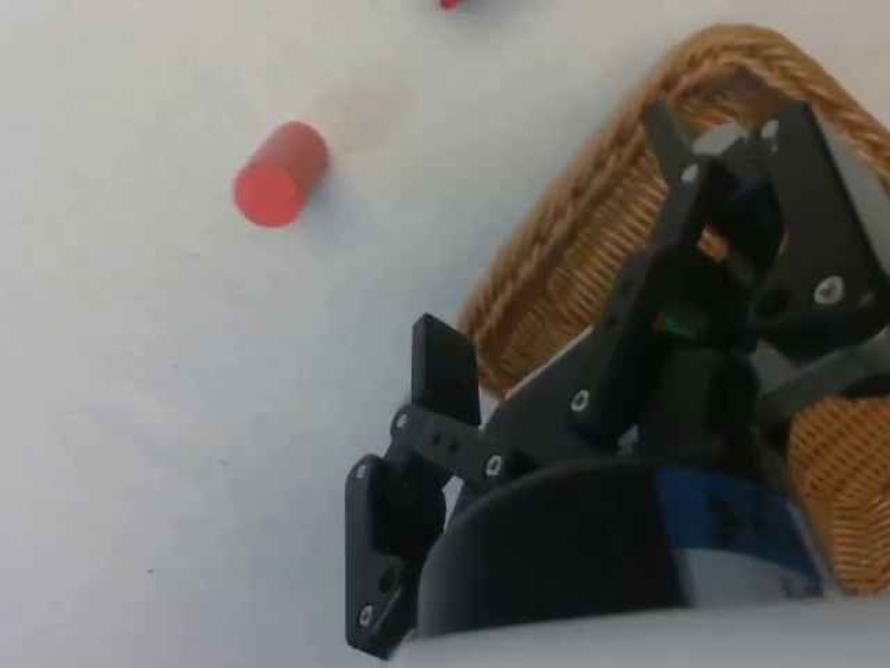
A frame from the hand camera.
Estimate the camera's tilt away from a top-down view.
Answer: Approximately 31°.
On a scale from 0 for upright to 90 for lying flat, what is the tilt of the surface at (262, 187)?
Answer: Approximately 88°.
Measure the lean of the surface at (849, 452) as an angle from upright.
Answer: Approximately 85°.
